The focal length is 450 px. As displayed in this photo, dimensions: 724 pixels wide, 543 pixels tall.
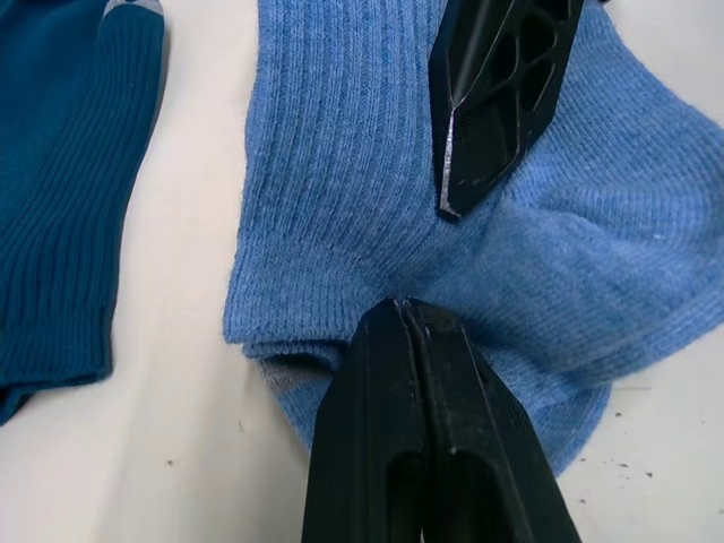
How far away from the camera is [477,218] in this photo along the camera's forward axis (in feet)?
0.31

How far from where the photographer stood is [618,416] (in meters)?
0.09

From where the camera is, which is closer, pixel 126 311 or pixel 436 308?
pixel 436 308

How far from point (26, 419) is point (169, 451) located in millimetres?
39

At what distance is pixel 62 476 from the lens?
101mm

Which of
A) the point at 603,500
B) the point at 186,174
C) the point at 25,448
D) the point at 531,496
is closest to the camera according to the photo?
the point at 531,496

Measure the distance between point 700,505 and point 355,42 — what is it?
0.359 ft

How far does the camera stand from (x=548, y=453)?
0.09 meters

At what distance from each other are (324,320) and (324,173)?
2.9 centimetres

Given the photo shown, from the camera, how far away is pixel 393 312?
91mm

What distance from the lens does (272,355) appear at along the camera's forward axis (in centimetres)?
9.2

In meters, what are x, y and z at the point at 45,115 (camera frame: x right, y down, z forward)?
(-0.119, -0.059, 0.169)

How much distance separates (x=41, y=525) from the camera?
0.316 ft

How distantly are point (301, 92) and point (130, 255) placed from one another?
0.08m

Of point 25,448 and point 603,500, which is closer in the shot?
point 603,500

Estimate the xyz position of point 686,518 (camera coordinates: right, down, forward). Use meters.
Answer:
(0.060, 0.045, 0.081)

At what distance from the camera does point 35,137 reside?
0.16 metres

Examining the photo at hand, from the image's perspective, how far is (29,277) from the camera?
0.411ft

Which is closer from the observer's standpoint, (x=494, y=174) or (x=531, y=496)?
(x=531, y=496)

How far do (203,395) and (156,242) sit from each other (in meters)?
0.05

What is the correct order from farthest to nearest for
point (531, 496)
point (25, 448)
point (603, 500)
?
point (25, 448), point (603, 500), point (531, 496)

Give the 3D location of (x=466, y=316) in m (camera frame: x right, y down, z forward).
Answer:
(0.022, 0.009, 0.093)

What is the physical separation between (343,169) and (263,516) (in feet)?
0.23
